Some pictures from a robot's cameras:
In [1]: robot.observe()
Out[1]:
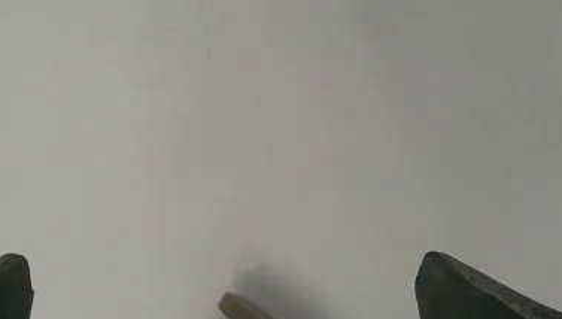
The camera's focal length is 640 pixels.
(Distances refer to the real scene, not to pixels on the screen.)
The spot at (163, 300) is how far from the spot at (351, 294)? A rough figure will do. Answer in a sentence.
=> They're about 4 inches apart.
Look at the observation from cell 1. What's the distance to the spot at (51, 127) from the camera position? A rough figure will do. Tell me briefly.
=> About 16 inches from the camera.
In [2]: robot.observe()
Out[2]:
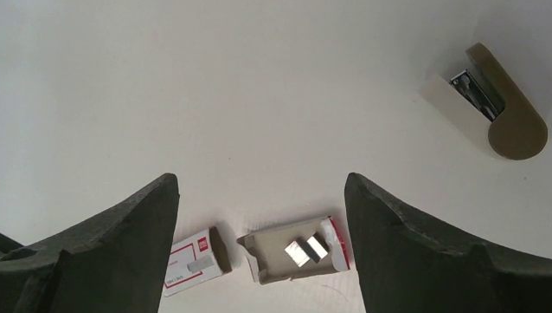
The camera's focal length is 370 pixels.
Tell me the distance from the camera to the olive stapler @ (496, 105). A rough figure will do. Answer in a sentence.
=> The olive stapler @ (496, 105) sits about 8 inches away.
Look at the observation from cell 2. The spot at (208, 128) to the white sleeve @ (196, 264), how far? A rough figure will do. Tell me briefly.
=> Close to 4 inches.
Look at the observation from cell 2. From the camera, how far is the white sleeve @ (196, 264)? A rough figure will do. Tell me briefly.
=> Roughly 12 inches.
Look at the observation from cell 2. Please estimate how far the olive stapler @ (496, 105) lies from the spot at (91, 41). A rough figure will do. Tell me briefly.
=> Roughly 14 inches.
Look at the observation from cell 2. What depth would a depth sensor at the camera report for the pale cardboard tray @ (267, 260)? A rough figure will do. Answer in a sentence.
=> It's about 11 inches away.
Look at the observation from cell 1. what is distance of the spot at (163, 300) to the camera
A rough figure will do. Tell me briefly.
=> Somewhere near 13 inches.
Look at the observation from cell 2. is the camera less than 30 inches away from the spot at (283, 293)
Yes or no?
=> Yes
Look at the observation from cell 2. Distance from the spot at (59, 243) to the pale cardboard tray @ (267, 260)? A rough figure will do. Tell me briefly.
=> About 9 inches, straight-line.
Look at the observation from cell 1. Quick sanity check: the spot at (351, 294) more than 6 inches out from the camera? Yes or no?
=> Yes
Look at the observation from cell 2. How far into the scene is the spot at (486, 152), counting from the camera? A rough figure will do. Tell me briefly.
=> Roughly 9 inches.
